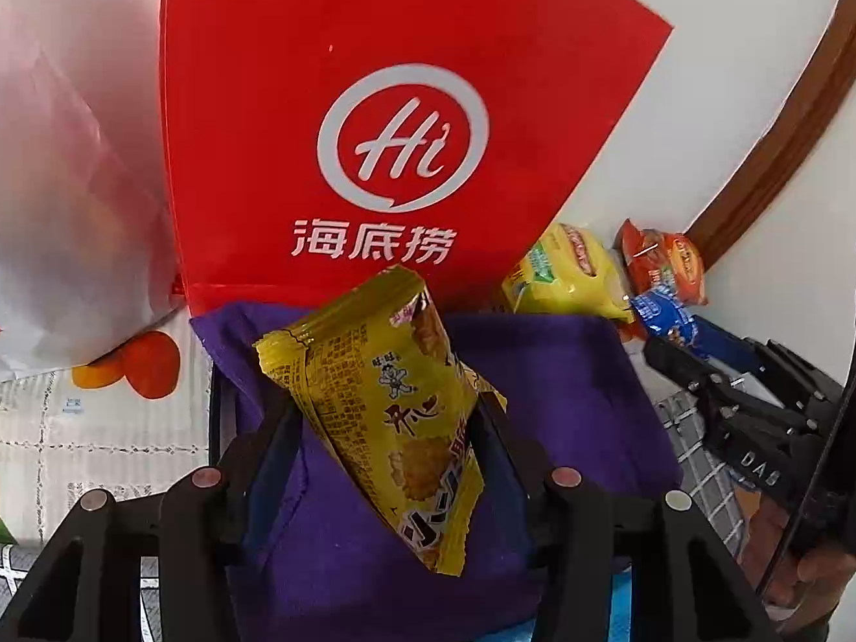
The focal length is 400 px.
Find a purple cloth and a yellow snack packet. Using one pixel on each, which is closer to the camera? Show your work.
Purple cloth: pixel (335, 593), depth ≈ 17.2 cm
Yellow snack packet: pixel (372, 370), depth ≈ 9.6 cm
Depths: 9.6 < 17.2
Closer to the camera: yellow snack packet
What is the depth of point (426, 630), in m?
0.152
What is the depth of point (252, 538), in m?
0.065
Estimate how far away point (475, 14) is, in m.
0.129
